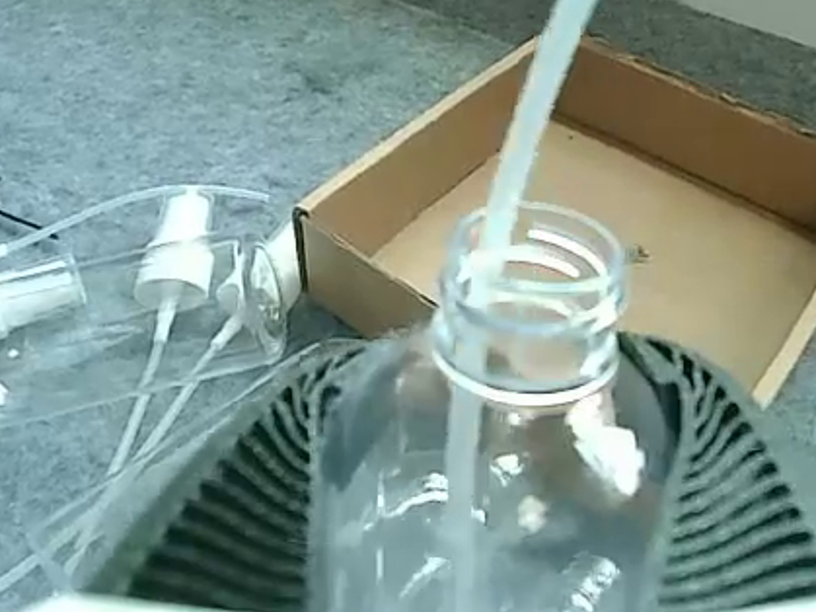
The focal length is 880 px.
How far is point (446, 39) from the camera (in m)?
0.44
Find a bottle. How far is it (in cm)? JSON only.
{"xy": [485, 538], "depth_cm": 9.9}
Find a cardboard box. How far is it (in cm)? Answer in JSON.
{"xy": [744, 213], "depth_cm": 36.1}
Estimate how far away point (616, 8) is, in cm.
48.3
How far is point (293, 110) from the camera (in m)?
0.39
